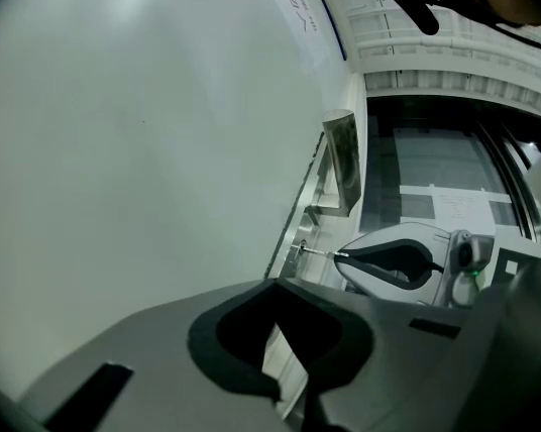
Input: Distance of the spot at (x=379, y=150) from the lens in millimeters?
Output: Its depth is about 744 mm.
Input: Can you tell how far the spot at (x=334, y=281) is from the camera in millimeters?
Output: 242 mm.
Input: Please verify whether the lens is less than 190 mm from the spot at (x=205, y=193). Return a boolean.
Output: True
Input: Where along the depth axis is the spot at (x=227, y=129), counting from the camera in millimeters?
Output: Its depth is about 96 mm.
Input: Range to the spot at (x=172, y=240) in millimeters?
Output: Roughly 79 mm.
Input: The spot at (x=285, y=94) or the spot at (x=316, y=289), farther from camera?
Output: The spot at (x=285, y=94) is more distant.
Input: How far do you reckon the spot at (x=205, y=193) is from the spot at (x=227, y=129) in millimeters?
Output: They're about 48 mm apart.
